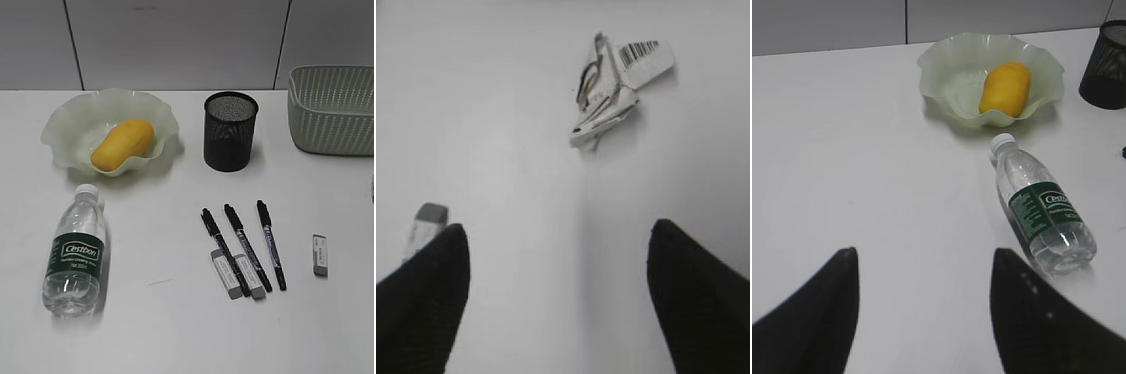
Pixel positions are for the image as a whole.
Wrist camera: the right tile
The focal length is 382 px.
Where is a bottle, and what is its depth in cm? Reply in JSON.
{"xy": [1044, 210], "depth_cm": 38.1}
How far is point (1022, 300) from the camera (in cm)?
8.8
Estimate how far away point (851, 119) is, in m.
0.556
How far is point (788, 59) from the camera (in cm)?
66.6
